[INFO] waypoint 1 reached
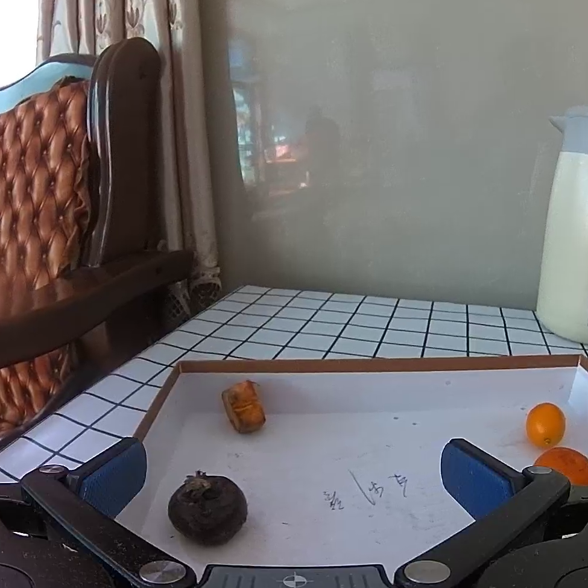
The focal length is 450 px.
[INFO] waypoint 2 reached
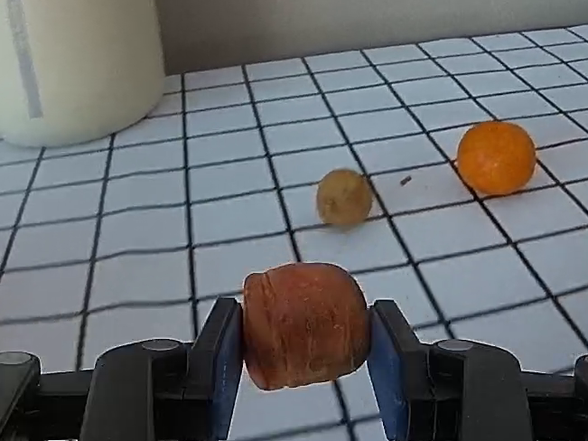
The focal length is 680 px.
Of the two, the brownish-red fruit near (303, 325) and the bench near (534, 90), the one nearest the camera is the brownish-red fruit.
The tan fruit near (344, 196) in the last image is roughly 0.03 metres across.
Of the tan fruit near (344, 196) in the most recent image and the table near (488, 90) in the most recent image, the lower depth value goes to the tan fruit.
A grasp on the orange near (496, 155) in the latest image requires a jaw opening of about 0.04 metres.
